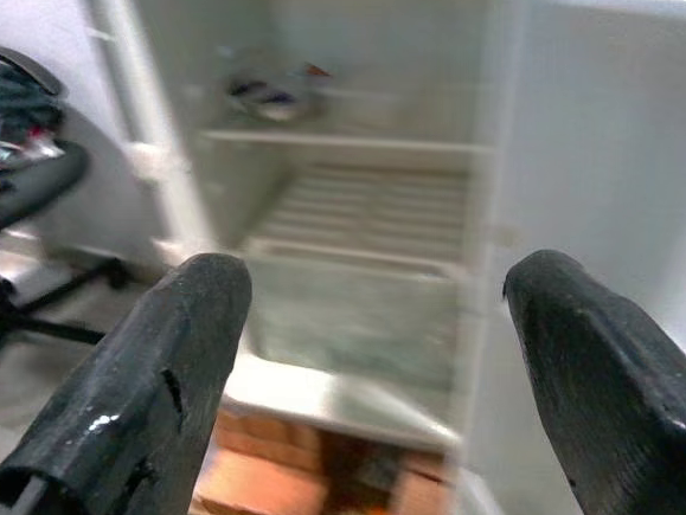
Prompt: Quick one: depth of pixel (423, 293)?
[a] 24.2 in [b] 38.3 in [c] 15.3 in [d] 60.6 in
Response: a

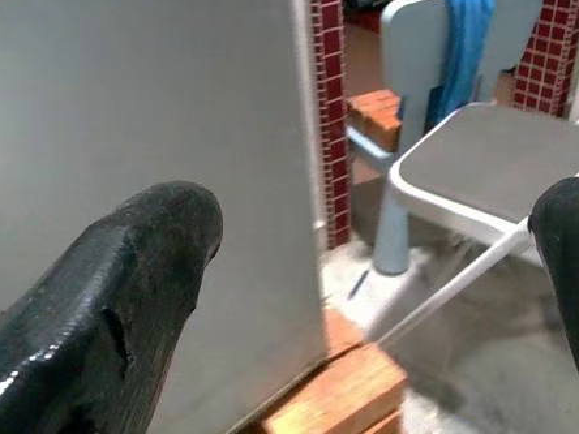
Prompt: Quick one: depth of pixel (137, 370)?
[a] 0.8 in [b] 5.4 in [c] 1.5 in [d] 2.9 in
Response: d

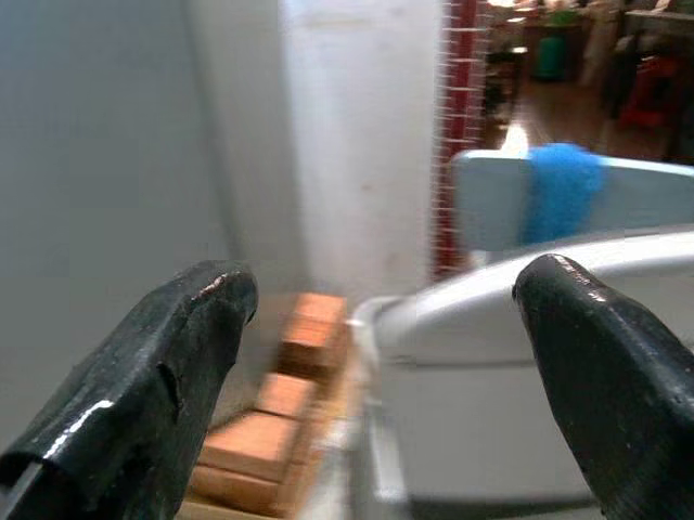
Prompt: Quick one: depth of pixel (590, 475)?
[a] 2.9 in [b] 1.7 in [c] 4.9 in [d] 8.3 in
Response: a

